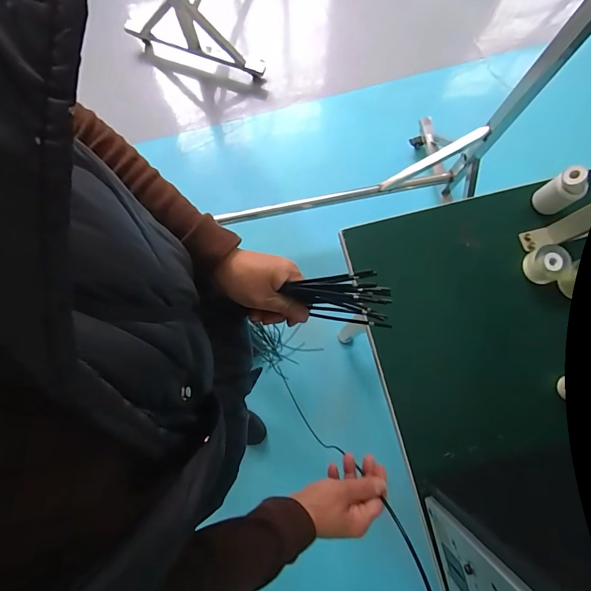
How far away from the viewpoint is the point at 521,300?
544 mm

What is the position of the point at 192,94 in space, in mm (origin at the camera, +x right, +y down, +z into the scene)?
(-455, -890, 1628)

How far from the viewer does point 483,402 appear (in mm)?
516

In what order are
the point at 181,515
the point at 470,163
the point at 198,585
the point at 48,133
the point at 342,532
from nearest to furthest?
the point at 48,133, the point at 181,515, the point at 198,585, the point at 342,532, the point at 470,163

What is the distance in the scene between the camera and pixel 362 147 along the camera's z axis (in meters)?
1.417

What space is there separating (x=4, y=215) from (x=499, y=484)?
0.546 metres

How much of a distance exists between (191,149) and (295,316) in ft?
4.111

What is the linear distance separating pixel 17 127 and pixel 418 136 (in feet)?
4.839

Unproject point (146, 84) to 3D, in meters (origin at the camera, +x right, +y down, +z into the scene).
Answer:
(-0.648, -0.916, 1.602)

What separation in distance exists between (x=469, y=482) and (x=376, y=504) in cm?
14.3

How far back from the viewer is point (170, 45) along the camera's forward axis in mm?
1418

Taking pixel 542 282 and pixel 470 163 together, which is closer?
pixel 542 282

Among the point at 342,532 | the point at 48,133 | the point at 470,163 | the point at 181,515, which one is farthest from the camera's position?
the point at 470,163

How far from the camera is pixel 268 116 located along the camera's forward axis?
1.436 m

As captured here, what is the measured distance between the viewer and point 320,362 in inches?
44.52

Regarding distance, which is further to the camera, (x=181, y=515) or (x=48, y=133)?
(x=181, y=515)

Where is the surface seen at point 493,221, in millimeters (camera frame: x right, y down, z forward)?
(300, -112, 557)

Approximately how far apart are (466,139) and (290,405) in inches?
36.95

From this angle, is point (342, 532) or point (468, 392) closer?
point (342, 532)

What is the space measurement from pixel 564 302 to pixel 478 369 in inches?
6.32

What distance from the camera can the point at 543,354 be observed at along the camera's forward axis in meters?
0.528

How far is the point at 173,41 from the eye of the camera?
139.9cm

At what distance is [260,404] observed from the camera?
1171 millimetres
